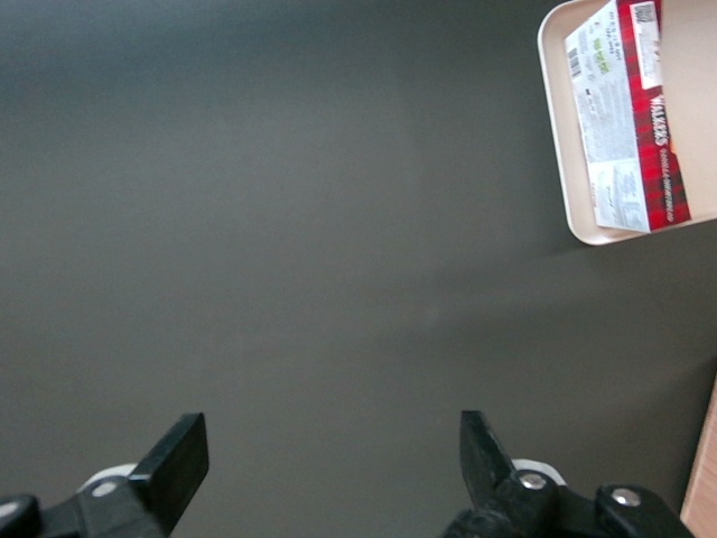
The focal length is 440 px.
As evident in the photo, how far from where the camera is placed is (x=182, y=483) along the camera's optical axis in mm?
129

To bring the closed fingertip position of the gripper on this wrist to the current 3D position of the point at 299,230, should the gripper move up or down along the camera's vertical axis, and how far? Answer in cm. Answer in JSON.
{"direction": "up", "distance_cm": 10.6}

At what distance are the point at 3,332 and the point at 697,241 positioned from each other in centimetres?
87.4

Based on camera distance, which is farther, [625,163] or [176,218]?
[176,218]

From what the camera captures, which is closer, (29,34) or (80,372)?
(29,34)

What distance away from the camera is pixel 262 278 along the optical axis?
1.766ft

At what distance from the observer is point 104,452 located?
0.591 metres

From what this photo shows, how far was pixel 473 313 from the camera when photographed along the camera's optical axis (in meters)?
0.535

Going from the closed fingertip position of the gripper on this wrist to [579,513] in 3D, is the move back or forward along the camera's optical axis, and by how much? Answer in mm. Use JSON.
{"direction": "back", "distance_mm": 66}

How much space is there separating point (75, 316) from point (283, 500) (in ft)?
1.208

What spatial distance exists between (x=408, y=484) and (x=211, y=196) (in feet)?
1.482

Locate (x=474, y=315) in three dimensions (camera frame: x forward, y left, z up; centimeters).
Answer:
(53.6, -13.9, -5.0)

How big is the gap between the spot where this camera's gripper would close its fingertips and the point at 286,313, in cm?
39.1

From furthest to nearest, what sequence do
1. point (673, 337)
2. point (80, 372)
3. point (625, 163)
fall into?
1. point (80, 372)
2. point (673, 337)
3. point (625, 163)

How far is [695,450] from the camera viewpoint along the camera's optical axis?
0.557 m

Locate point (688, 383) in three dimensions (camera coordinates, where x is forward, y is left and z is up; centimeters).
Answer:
(54.1, -40.9, -13.7)

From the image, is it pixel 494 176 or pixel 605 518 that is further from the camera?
pixel 494 176

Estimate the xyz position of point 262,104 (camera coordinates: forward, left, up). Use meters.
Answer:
(0.502, 0.115, 0.197)

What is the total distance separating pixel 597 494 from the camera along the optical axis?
0.095 meters

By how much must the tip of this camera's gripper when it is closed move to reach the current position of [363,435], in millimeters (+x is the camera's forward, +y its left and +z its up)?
(407, -14, -159)

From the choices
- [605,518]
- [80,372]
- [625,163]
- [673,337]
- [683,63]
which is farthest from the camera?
[80,372]

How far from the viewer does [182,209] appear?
527 mm

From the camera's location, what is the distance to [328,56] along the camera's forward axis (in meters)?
0.489

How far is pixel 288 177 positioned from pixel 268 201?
37mm

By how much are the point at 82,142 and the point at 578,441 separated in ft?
2.370

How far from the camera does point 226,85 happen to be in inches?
19.66

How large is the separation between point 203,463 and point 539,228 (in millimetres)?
469
